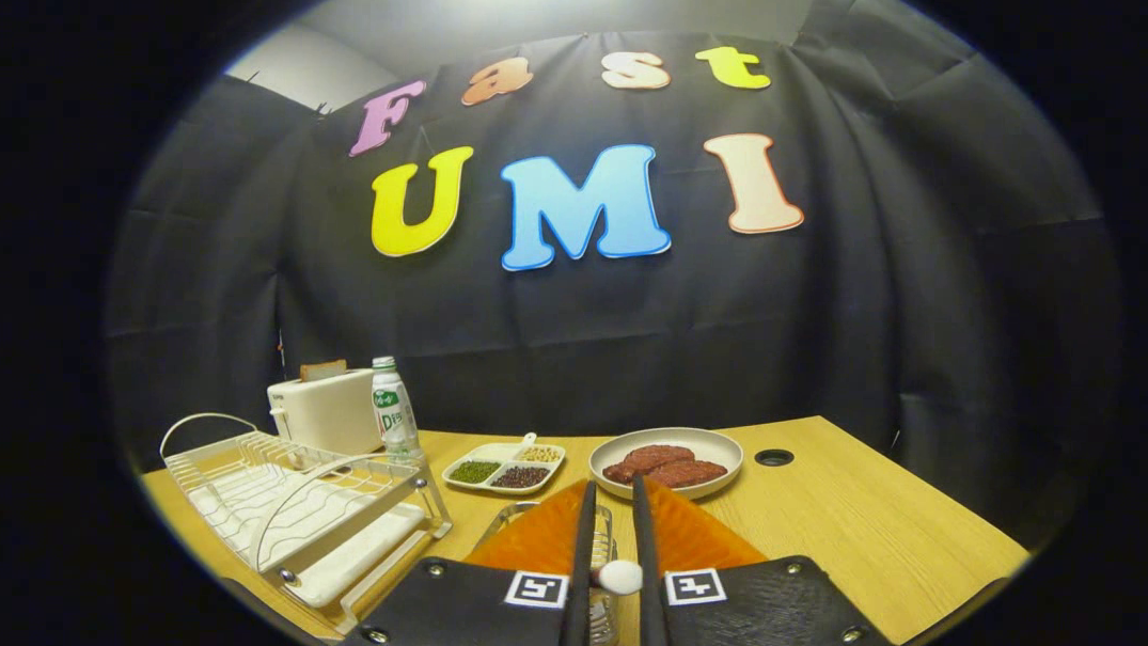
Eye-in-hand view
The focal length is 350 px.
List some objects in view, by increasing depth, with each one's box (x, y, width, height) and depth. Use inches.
brown meat patty: [647, 459, 80, 29], 15.1 in
plastic bottle: [372, 357, 54, 107], 16.7 in
brown meat patty: [602, 444, 92, 41], 17.4 in
white round plate: [589, 427, 154, 73], 18.6 in
white divided tray: [442, 434, 124, 61], 19.4 in
blue letter M: [501, 144, 170, 127], 25.9 in
yellow letter U: [371, 146, 102, 111], 26.7 in

